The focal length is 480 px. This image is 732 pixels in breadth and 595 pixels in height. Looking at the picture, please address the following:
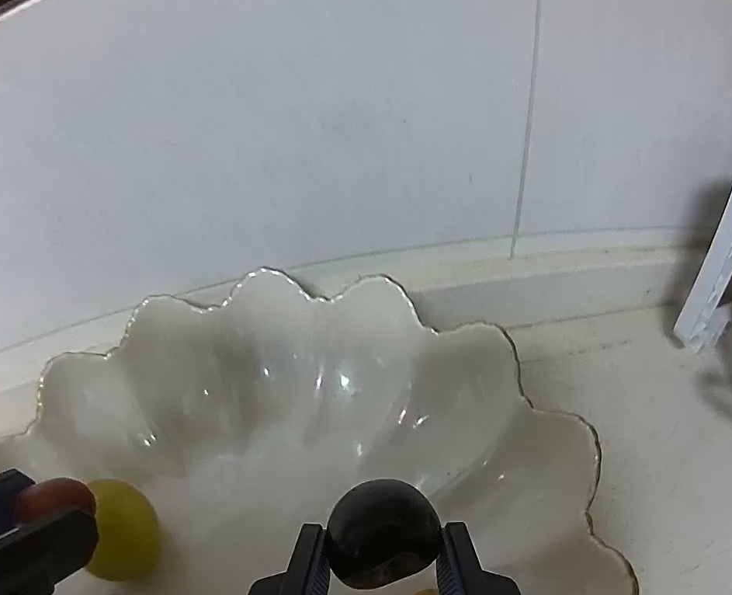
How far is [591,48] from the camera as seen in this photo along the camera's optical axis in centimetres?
21.1

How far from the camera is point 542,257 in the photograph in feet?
0.955

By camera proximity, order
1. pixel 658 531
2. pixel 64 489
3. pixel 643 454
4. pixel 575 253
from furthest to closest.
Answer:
pixel 575 253
pixel 643 454
pixel 658 531
pixel 64 489

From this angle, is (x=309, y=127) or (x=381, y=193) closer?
(x=309, y=127)

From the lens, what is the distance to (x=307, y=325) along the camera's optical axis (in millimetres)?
244

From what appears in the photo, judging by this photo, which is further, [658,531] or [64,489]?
[658,531]

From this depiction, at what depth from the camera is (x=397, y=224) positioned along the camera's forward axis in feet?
0.869

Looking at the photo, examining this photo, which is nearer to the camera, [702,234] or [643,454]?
[643,454]

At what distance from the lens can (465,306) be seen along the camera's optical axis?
28.9cm

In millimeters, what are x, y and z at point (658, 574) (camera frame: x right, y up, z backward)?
(145, -127, -173)

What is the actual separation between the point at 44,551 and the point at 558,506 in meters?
0.171

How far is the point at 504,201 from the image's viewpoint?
267 mm

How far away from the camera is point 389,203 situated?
25.6 centimetres

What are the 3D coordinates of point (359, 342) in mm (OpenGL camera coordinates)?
(-3, -22, -236)

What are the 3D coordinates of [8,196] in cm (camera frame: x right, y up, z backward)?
(-18.2, 6.5, -19.5)

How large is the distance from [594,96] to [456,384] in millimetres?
179

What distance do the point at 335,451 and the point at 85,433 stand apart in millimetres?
136

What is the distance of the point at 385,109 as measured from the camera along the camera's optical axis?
222 millimetres

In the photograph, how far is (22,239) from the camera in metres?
0.212

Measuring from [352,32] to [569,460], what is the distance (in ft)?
0.665

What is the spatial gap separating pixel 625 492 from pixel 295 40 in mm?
274

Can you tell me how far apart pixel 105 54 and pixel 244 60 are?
64 mm

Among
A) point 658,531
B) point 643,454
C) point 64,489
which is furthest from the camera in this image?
point 643,454
